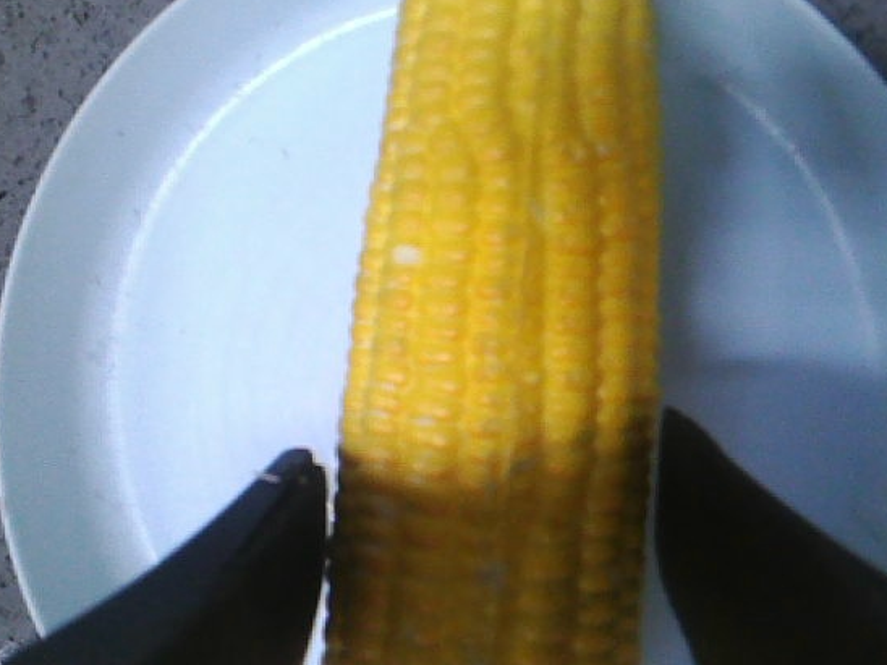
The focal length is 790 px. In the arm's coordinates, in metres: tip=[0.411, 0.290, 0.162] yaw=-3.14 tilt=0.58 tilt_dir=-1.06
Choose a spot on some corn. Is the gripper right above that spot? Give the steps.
Corn: at (500, 400)
Going straight down, the gripper lands at: (499, 502)
Offset right in the image ≈ 0.007 m
Offset up in the image ≈ 0.015 m
Image right, in the arm's axes = (cos(yaw), sin(yaw)) = (cos(-3.14), sin(-3.14)) = (-1.000, -0.002)
Image up, in the arm's axes = (-sin(yaw), cos(yaw)) = (0.002, -1.000)
Move = offset right * image right + offset up * image up = 0.007 * (-1.000, -0.002) + 0.015 * (0.002, -1.000) = (-0.007, -0.015) m
Target = tip + move = (0.411, 0.290) + (-0.007, -0.015) = (0.404, 0.275) m
Distance to move = sqrt((-0.007)^2 + (-0.015)^2) = 0.017 m
Lined up (within 0.02 m)? 0.017 < 0.02, so yes
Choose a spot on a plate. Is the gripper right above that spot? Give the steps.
Plate: at (172, 319)
Going straight down, the gripper lands at: (499, 502)
Offset right in the image ≈ -0.084 m
Offset up in the image ≈ 0.034 m
Image right, in the arm's axes = (cos(yaw), sin(yaw)) = (cos(-3.14), sin(-3.14)) = (-1.000, -0.002)
Image up, in the arm's axes = (-sin(yaw), cos(yaw)) = (0.002, -1.000)
Move = offset right * image right + offset up * image up = -0.084 * (-1.000, -0.002) + 0.034 * (0.002, -1.000) = (0.084, -0.034) m
Target = tip + move = (0.411, 0.290) + (0.084, -0.034) = (0.495, 0.256) m
Distance to move = sqrt(0.084^2 + (-0.034)^2) = 0.091 m
Lined up (within 0.02 m)? 0.091 >= 0.02, so no
